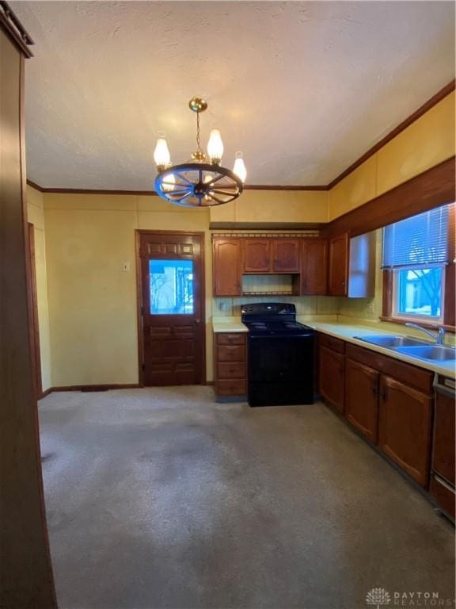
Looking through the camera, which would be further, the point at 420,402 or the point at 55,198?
the point at 55,198

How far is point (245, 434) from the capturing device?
2559 millimetres

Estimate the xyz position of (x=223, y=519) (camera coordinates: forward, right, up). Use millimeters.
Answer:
(1620, -26, -1289)

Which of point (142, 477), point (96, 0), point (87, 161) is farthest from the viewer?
point (87, 161)

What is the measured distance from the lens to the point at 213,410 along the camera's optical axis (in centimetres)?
307

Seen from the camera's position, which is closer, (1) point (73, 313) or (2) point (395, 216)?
(2) point (395, 216)

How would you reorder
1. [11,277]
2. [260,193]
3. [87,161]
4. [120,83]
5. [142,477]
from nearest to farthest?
[11,277] < [120,83] < [142,477] < [87,161] < [260,193]

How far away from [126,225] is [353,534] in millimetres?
3761

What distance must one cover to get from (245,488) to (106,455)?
1203mm

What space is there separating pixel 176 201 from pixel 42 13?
1.07 m

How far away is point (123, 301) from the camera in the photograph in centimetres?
367

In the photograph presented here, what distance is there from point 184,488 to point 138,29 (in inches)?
106

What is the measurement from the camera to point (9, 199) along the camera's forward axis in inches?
35.2

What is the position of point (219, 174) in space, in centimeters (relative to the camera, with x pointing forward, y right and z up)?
(165, -5, 79)

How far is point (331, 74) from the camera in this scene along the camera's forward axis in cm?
160

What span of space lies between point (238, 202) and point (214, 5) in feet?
6.89

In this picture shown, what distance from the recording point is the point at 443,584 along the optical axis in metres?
1.26

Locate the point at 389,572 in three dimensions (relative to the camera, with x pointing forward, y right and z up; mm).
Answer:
(1313, 784, -1303)

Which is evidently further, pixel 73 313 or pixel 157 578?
pixel 73 313

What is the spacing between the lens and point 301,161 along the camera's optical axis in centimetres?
273

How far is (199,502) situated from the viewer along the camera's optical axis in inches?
69.1

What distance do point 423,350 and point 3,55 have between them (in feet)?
9.50

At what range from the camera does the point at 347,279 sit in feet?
10.1
